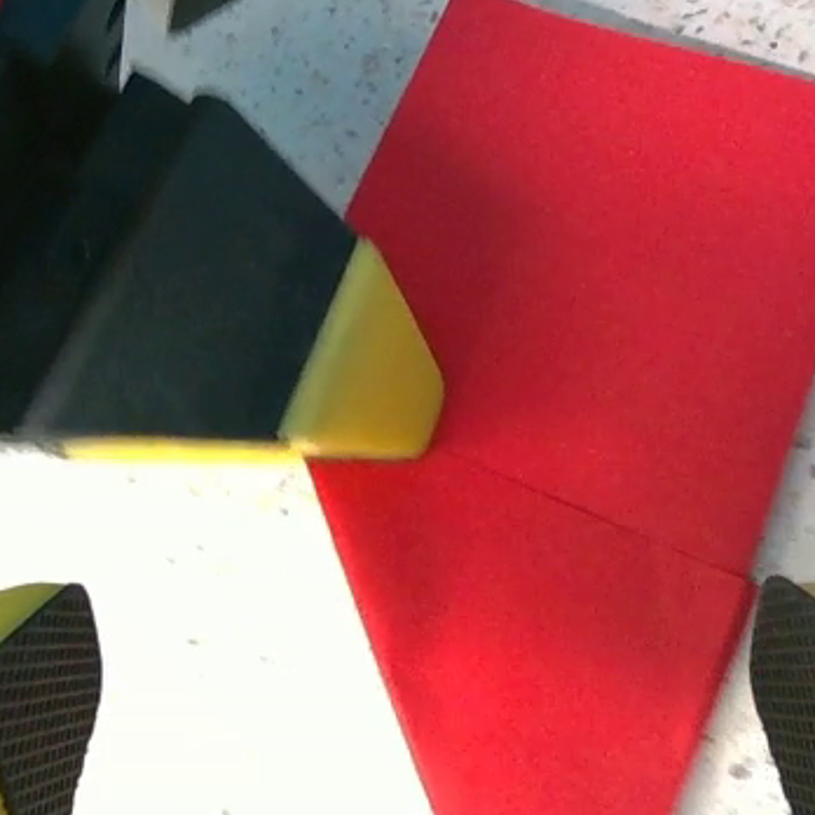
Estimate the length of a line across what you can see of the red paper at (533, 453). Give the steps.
Real span ≈ 16.2 cm
Endpoints: (428, 789), (662, 45)
Apparent span = √((662 − 428)² + (789 − 45)²) = 780 px
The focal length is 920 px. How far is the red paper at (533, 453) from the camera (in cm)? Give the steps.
Depth = focal length × real span / apparent span = 920 × 16.2 / 780 = 19.1 cm
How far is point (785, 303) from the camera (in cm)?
17.9
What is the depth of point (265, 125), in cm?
26.3
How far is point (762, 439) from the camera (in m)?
0.173
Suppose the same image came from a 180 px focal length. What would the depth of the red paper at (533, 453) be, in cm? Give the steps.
Depth = focal length × real span / apparent span = 180 × 16.2 / 780 = 3.7 cm
